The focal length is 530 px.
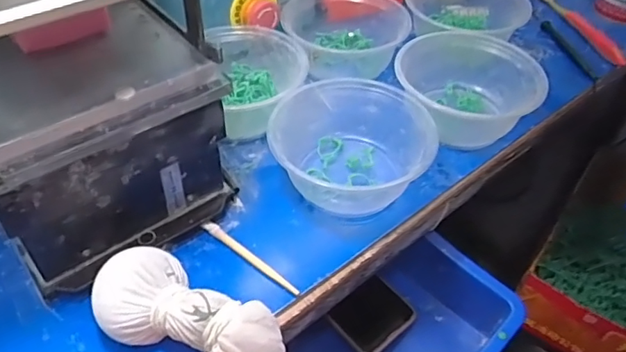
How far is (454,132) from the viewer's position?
0.50 metres

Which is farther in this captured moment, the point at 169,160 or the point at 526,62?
the point at 526,62

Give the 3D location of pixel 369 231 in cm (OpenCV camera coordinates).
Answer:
(4.7, 4.6, 43.8)

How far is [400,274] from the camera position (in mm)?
553

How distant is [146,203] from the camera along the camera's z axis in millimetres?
391

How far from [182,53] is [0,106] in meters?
0.11

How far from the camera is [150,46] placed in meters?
0.35

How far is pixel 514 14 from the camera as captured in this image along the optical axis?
590 millimetres

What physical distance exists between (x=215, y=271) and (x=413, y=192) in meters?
0.18

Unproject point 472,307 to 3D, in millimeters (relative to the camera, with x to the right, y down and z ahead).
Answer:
(152, 124, 505)

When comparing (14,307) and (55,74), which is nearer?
(55,74)

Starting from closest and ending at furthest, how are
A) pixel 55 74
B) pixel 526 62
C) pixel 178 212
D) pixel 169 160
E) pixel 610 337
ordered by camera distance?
pixel 55 74, pixel 169 160, pixel 178 212, pixel 526 62, pixel 610 337

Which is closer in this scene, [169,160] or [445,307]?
[169,160]

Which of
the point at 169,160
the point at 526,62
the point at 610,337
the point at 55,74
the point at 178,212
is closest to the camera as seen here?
the point at 55,74

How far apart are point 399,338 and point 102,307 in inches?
11.25

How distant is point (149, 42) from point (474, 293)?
0.36 metres

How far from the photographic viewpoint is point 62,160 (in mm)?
272

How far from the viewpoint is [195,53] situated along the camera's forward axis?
341 millimetres

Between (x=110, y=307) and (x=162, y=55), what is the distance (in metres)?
0.17

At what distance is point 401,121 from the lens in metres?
0.46

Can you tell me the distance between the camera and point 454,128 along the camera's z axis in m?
0.50

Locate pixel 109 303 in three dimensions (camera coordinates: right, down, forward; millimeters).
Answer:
(-131, 82, 341)

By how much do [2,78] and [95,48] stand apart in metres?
0.06
